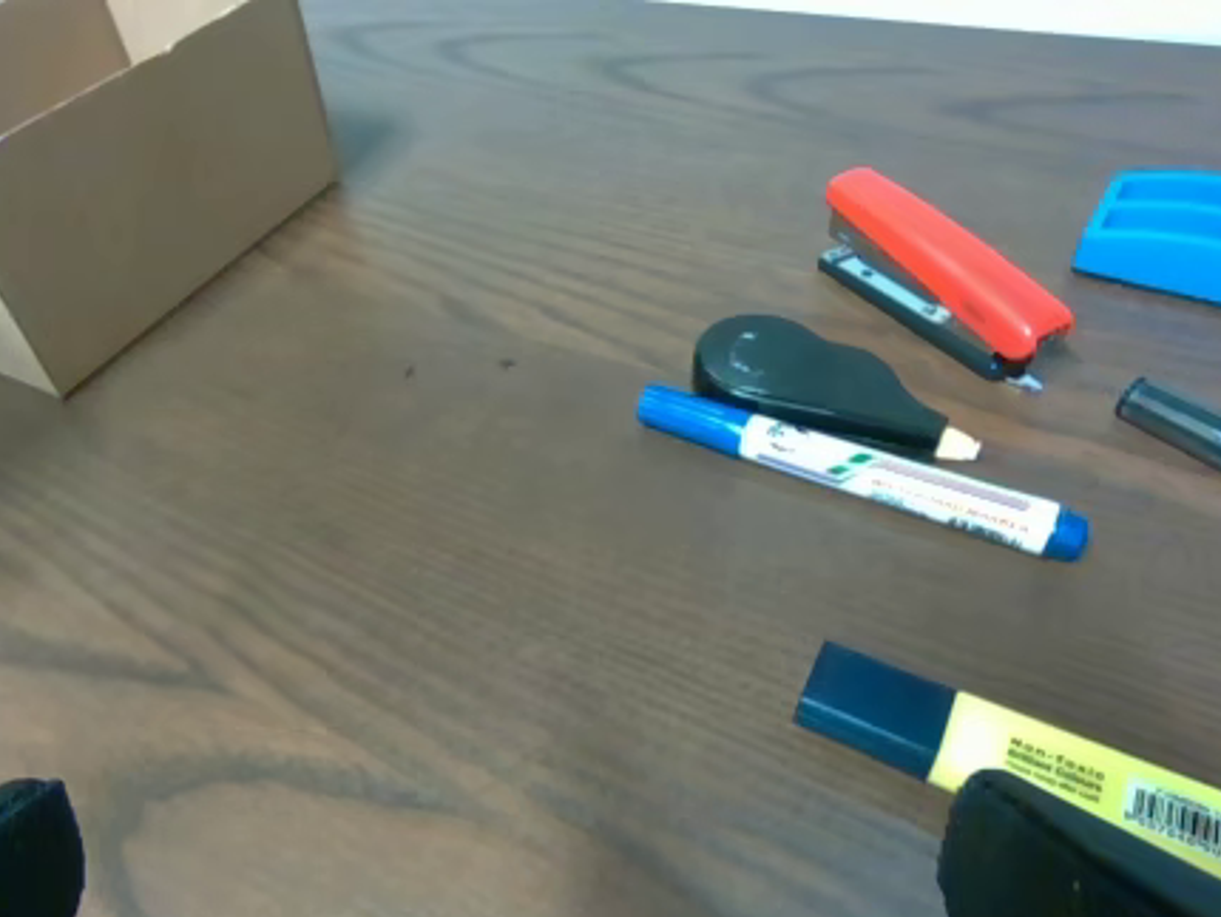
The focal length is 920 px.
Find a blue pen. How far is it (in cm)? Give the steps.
Position in the image: (1029, 523)
Opposite edges: (640, 400), (1087, 541)
Size in pixels = √((1087 - 640)² + (541 - 400)²) = 469 px
Physical size ≈ 13.9 cm
Depth = focal length × physical size / size in pixels = 920 × 13.9 / 469 = 27.3 cm
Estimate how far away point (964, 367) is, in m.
0.326
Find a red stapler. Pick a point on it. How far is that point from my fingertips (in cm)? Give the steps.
Where the fingertips would meet: at (497, 845), depth ≈ 9.5 cm
Red stapler: at (910, 259), depth ≈ 32.6 cm
Forward = object depth - fingertip depth = 32.6 - 9.5 = 23.1 cm
Right of the fingertips ≈ 14.6 cm
Down from the fingertips ≈ -12.3 cm
Total distance = √(forward² + right² + down²) = √(23.1² + 14.6² + (-12.3)²) = 30.0 cm
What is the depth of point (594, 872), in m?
0.222
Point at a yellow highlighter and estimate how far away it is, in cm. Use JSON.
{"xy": [921, 725], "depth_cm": 22.0}
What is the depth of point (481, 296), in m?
0.391
